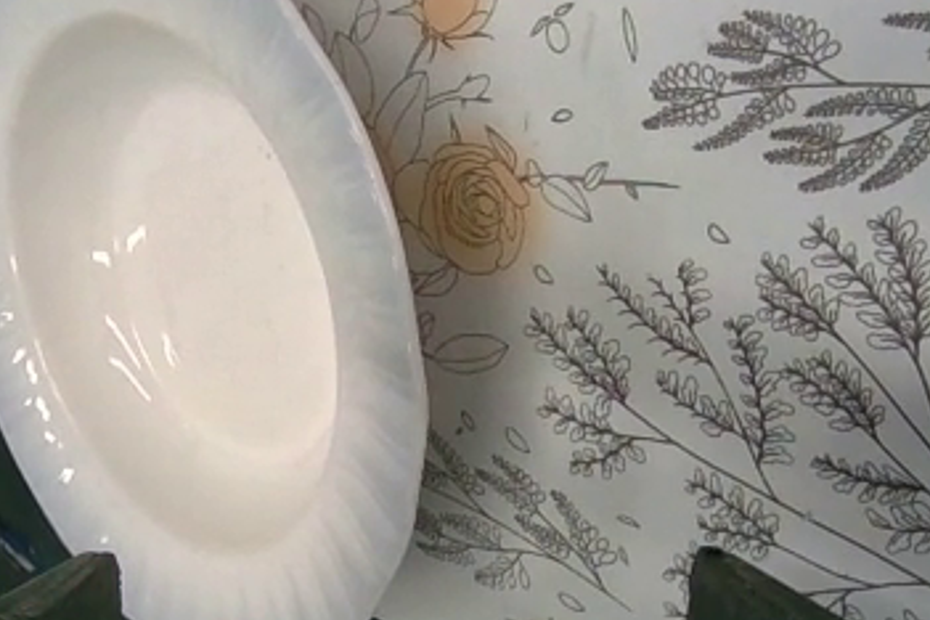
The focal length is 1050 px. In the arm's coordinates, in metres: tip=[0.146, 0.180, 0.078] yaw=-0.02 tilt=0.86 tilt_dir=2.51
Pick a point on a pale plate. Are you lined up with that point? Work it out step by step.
Pale plate: at (168, 221)
Spot straight below the gripper: (656, 434)
Error right in the image ≈ -0.137 m
Error up in the image ≈ 0.020 m
Image right, in the arm's axes = (cos(yaw), sin(yaw)) = (cos(-0.02), sin(-0.02)) = (1.000, -0.020)
Image up, in the arm's axes = (-sin(yaw), cos(yaw)) = (0.020, 1.000)
Move = error right * image right + error up * image up = -0.137 * (1.000, -0.020) + 0.020 * (0.020, 1.000) = (-0.137, 0.023) m
New position = tip + move = (0.146, 0.180) + (-0.137, 0.023) = (0.009, 0.203) m
Length of the move = sqrt((-0.137)^2 + 0.023^2) = 0.139 m
Lined up (within 0.02 m)? 0.139 >= 0.02, so no
